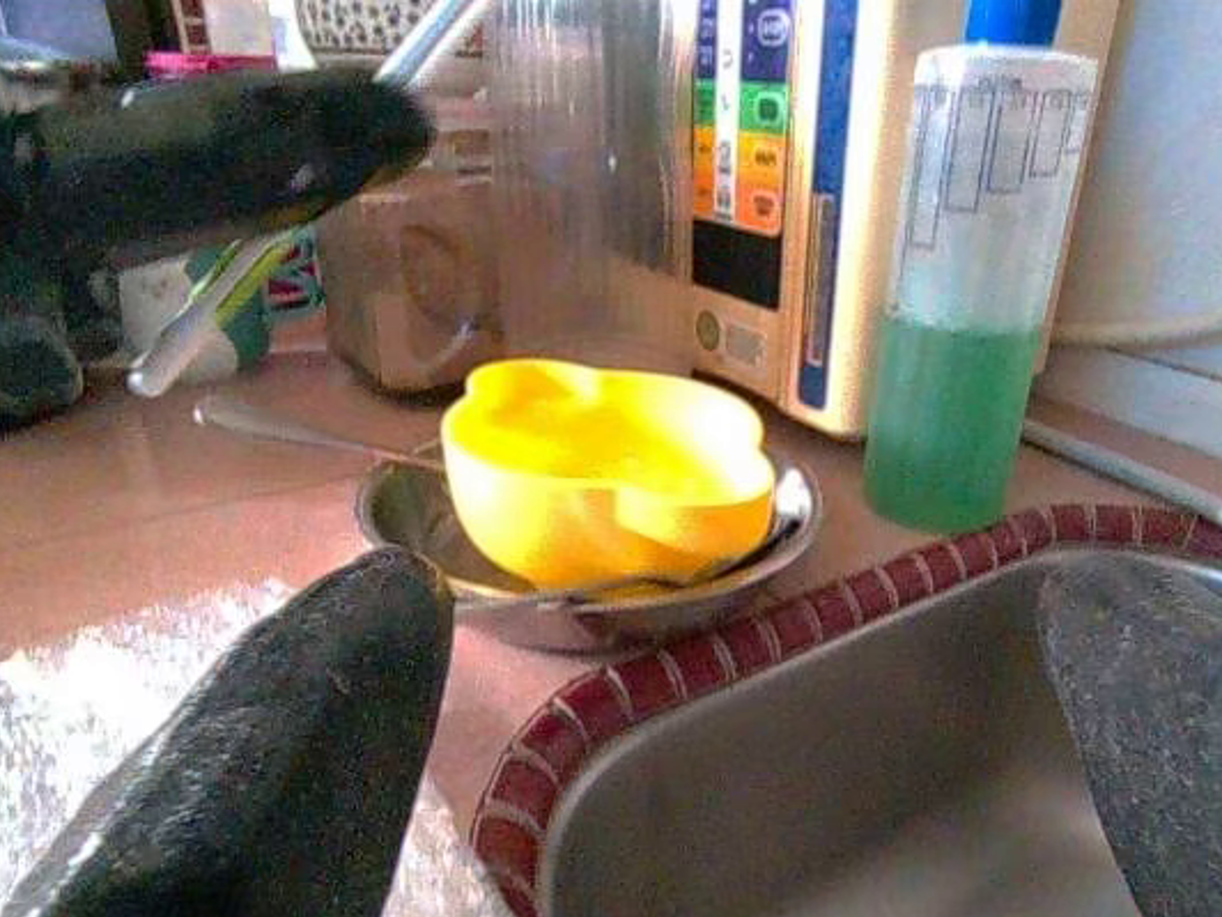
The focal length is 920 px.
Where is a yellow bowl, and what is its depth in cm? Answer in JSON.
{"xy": [593, 492], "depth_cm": 26.8}
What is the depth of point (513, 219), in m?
0.442
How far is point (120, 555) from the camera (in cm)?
34.2
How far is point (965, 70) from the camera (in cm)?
30.3
